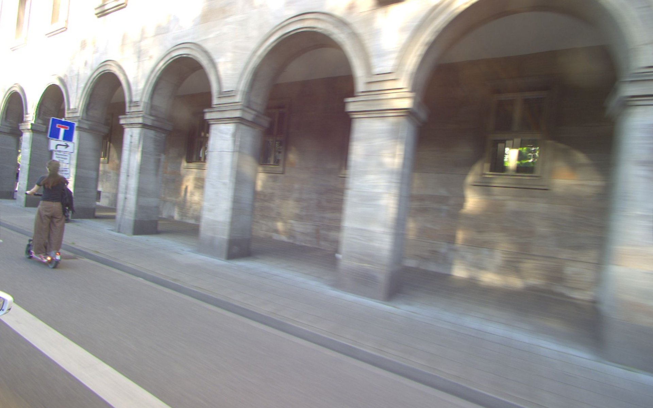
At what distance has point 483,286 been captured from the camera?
7302 mm

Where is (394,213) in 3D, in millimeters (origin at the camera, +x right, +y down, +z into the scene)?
(1056, 1, 5313)

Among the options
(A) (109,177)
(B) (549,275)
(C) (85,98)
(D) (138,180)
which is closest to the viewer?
(B) (549,275)

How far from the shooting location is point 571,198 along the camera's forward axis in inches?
274

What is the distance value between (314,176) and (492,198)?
4.97 meters

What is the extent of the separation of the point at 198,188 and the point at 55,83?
5.91 m

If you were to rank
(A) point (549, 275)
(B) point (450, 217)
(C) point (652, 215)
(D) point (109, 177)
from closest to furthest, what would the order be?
1. (C) point (652, 215)
2. (A) point (549, 275)
3. (B) point (450, 217)
4. (D) point (109, 177)

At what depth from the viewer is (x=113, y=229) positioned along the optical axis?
987 centimetres

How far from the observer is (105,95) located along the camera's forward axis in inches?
434

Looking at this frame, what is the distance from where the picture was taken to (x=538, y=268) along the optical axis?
7.20m

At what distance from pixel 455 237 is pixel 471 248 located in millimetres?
435

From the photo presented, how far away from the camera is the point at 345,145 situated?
974 cm

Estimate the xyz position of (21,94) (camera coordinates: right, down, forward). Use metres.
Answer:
(-12.19, -4.54, 13.36)

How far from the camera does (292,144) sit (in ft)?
35.3

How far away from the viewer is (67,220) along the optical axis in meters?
5.72

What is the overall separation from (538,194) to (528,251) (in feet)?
3.93

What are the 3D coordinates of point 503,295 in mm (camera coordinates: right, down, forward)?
(3467, 1573, 6630)

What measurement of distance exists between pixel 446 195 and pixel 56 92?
14469 mm

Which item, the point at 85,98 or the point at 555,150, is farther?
the point at 85,98

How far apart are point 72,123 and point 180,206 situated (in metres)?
4.43

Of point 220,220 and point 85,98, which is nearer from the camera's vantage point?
point 220,220

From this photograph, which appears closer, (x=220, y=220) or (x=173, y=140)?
(x=220, y=220)

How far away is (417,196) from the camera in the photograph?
8.61 meters
